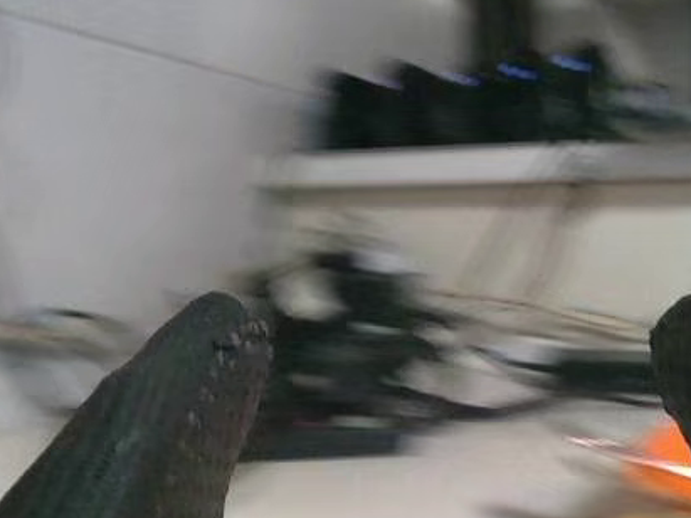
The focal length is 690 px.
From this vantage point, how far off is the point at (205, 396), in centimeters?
About 7.7 cm.
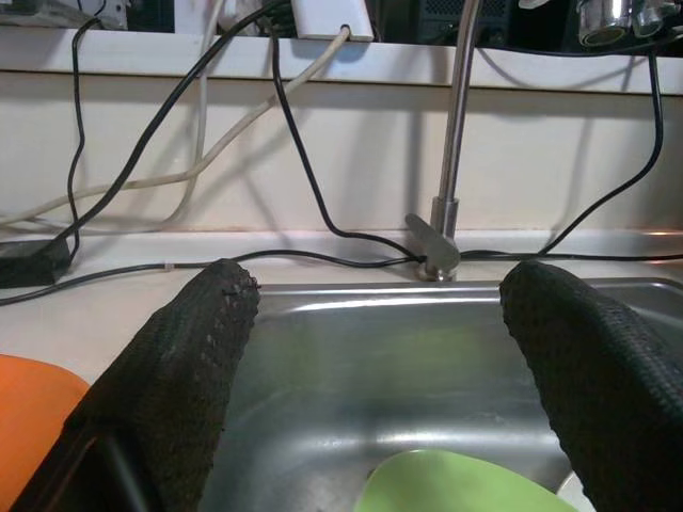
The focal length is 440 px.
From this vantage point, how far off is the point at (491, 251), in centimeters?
About 53.4 cm.
